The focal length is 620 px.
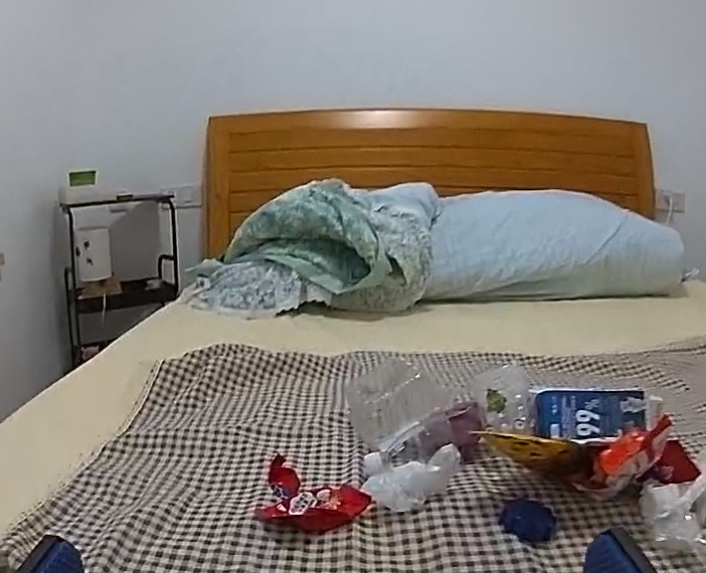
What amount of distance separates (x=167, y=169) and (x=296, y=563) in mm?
2050

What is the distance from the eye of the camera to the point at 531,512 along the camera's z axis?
1.649ft

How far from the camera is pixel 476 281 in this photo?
1601 millimetres

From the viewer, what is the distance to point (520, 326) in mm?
1341

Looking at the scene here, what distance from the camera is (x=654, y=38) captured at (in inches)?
86.95

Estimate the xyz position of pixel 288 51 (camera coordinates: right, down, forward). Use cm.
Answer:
(-23.7, -89.6, 223.2)

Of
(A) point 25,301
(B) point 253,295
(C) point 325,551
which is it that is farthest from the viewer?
(A) point 25,301

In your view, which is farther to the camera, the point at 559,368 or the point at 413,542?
the point at 559,368

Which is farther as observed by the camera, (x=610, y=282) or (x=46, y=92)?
(x=46, y=92)

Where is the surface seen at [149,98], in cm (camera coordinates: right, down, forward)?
(-77.5, -74.7, 224.2)

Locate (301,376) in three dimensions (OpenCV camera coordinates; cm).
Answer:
(-8.0, 13.9, 95.3)

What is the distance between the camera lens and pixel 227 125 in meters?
2.228

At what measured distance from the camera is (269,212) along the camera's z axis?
1.486 m

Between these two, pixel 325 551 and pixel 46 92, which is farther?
pixel 46 92

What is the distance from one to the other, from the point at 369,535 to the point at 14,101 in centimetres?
190.0

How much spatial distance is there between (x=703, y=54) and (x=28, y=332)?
282.9 centimetres

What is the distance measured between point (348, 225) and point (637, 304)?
81.7cm

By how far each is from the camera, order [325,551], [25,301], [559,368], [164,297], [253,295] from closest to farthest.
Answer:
[325,551] → [559,368] → [253,295] → [25,301] → [164,297]

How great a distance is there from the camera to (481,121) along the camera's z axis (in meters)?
2.213

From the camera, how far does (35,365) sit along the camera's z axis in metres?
1.884

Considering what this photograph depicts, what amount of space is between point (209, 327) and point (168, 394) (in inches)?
20.42

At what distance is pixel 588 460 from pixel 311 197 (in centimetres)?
106.3

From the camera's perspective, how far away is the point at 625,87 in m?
2.244
